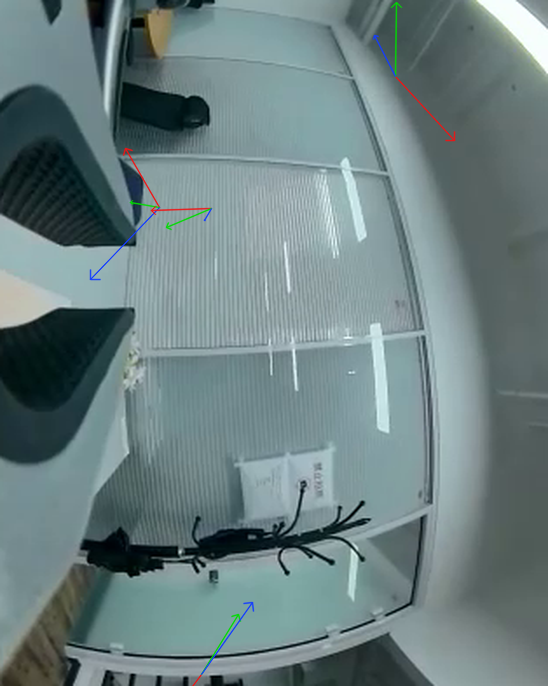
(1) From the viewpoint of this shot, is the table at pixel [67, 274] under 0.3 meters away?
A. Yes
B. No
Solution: B. No
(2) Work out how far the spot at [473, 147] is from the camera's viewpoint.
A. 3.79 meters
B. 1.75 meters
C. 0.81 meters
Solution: B. 1.75 meters
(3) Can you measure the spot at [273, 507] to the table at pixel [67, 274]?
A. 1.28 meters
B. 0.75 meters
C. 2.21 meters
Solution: A. 1.28 meters
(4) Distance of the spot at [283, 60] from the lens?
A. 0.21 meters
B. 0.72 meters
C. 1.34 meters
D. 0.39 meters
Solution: C. 1.34 meters
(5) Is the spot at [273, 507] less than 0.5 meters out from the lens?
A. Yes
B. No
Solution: B. No
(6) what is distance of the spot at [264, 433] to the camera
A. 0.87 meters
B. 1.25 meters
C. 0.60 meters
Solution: B. 1.25 meters
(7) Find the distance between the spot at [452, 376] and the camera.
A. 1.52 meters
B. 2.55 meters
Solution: A. 1.52 meters
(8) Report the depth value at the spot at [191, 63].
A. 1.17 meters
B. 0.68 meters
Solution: A. 1.17 meters
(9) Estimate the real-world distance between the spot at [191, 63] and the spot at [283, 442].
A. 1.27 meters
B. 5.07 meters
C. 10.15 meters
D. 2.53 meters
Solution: D. 2.53 meters
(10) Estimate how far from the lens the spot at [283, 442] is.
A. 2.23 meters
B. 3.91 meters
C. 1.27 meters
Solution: C. 1.27 meters
